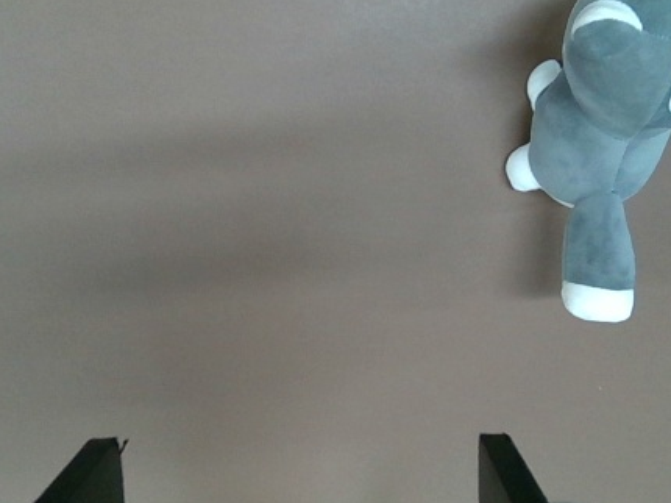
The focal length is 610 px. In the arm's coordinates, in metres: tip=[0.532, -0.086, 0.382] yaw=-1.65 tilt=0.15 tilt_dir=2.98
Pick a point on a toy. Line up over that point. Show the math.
Toy: pixel (665, 33)
Where the gripper would land: (328, 178)
Gap right in the image ≈ 0.211 m
Gap up in the image ≈ 0.115 m
Image right, in the arm's axes = (cos(yaw), sin(yaw)) = (cos(-1.65), sin(-1.65)) = (-0.079, -0.997)
Image up, in the arm's axes = (-sin(yaw), cos(yaw)) = (0.997, -0.079)
Move = gap right × image right + gap up × image up = 0.211 × (-0.079, -0.997) + 0.115 × (0.997, -0.079) = (0.098, -0.219) m
Target = tip + move = (0.532, -0.086) + (0.098, -0.219) = (0.630, -0.305) m
Distance to move = √(0.098² + (-0.219)²) = 0.240 m
Already lined up (within 0.02 m)? 0.240 ≥ 0.02, so no
